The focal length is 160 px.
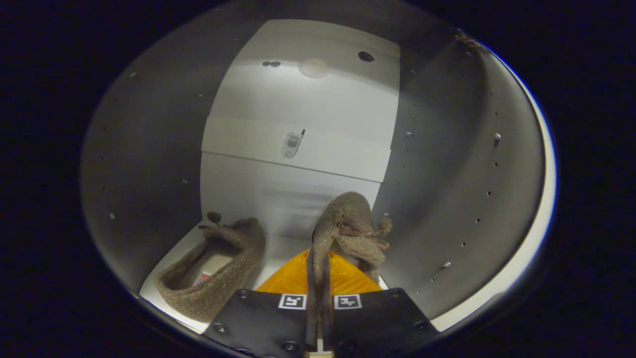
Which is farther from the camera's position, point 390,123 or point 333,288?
point 390,123

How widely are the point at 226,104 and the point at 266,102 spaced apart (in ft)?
0.252

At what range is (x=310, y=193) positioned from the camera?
294 millimetres

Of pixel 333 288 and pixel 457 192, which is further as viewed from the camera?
pixel 457 192

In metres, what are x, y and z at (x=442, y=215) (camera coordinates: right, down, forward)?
(0.136, 0.038, 0.144)

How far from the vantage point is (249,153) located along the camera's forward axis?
0.257 meters

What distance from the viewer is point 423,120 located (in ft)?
0.638

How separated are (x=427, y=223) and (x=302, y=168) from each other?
8.55 inches

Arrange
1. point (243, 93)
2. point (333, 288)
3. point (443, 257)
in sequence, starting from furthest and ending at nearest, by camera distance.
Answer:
point (243, 93)
point (443, 257)
point (333, 288)

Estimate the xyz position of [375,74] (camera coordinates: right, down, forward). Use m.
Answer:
(0.110, -0.264, 0.248)

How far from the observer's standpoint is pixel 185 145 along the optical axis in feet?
0.593

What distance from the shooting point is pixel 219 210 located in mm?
276

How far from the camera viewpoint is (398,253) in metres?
0.203

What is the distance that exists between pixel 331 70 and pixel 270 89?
125mm

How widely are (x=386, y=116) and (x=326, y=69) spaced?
0.525 ft

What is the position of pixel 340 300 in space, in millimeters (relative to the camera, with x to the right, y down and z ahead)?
(9, 66, 62)

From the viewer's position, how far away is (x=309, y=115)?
257mm

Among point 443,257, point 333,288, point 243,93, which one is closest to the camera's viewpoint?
point 333,288

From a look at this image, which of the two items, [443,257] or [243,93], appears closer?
[443,257]

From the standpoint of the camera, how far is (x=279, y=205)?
11.48 inches

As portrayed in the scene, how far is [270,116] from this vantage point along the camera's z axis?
24.6 centimetres

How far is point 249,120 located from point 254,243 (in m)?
0.228

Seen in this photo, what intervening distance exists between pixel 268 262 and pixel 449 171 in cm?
28.8
